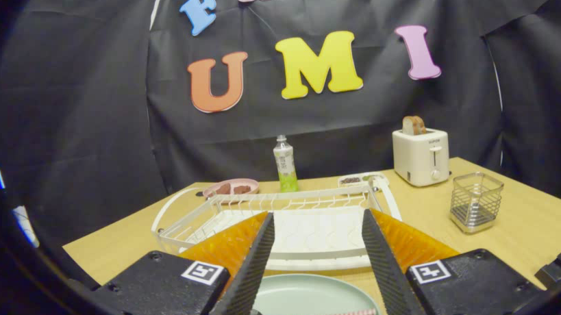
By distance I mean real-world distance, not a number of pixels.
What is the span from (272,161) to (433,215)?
2.268ft

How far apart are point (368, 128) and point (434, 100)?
1.139ft

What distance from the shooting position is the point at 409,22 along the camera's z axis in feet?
2.285

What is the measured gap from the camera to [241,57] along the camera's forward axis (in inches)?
34.93

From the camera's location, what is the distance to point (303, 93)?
879mm

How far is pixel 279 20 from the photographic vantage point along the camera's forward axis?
824 mm

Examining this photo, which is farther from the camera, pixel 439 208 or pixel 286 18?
pixel 286 18

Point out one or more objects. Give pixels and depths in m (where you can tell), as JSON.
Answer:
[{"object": "small tray", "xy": [359, 179], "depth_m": 0.694}, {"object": "pale green plate", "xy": [314, 293]}, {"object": "white toaster", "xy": [421, 155], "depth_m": 0.510}, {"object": "wire basket", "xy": [476, 202]}, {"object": "green bottle", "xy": [285, 164], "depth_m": 0.671}, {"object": "white dish rack", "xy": [301, 231], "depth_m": 0.427}]

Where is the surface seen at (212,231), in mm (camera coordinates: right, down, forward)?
(-162, 196, 464)

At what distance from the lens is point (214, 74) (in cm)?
92.2

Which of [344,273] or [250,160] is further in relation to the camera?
[250,160]

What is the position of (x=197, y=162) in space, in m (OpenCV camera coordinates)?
(-0.398, 0.039, 1.006)

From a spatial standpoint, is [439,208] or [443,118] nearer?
[439,208]

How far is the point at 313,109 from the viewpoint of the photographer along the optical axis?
34.76 inches

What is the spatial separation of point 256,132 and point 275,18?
24.07 inches

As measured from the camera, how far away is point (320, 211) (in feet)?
1.648

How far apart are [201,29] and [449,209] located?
4.189 ft

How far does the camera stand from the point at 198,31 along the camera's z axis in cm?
88.4
